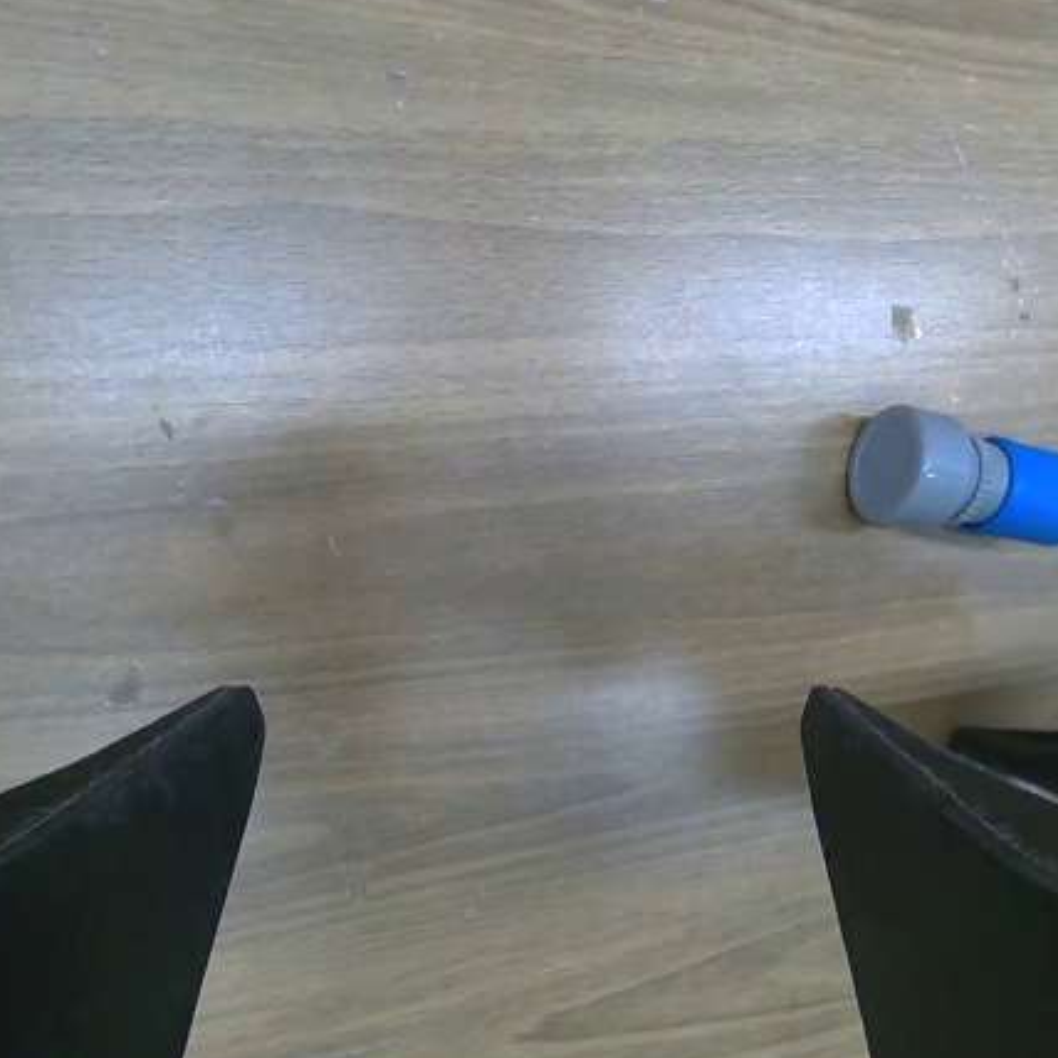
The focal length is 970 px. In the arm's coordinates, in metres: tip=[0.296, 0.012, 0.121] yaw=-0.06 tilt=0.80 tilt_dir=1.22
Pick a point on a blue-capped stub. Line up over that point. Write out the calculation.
Blue-capped stub: pixel (1049, 503)
Going straight down, the gripper lands at: (428, 614)
Error right in the image: about 0.168 m
Error up in the image: about 0.028 m
Image right, in the arm's axes = (cos(yaw), sin(yaw)) = (cos(-0.06), sin(-0.06)) = (0.998, -0.060)
Image up, in the arm's axes = (-sin(yaw), cos(yaw)) = (0.060, 0.998)
Move = error right * image right + error up * image up = 0.168 * (0.998, -0.060) + 0.028 * (0.060, 0.998) = (0.169, 0.018) m
Goal = tip + move = (0.296, 0.012) + (0.169, 0.018) = (0.465, 0.030) m
Distance to move = sqrt(0.169^2 + 0.018^2) = 0.170 m
Lined up before moving (within 0.02 m)? 0.170 >= 0.02, so no
